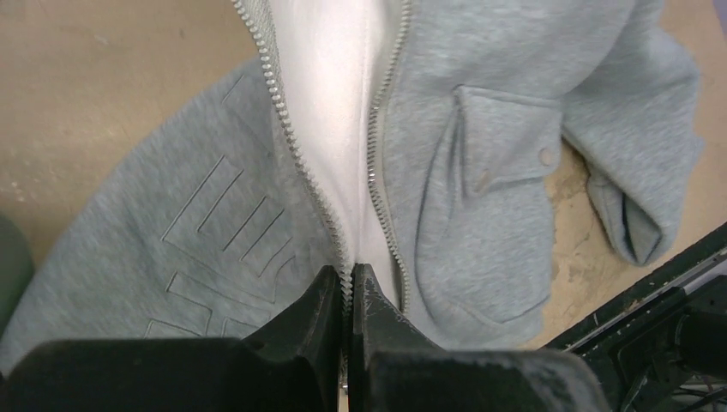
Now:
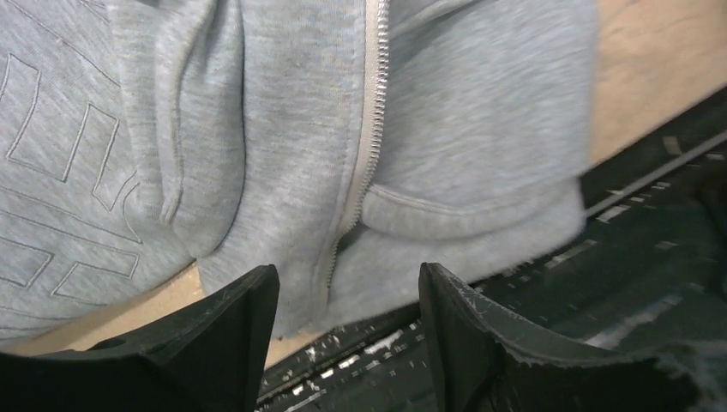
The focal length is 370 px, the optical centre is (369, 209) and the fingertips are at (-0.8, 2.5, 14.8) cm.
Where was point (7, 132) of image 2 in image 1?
[200, 211]
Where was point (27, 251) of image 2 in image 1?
[197, 307]
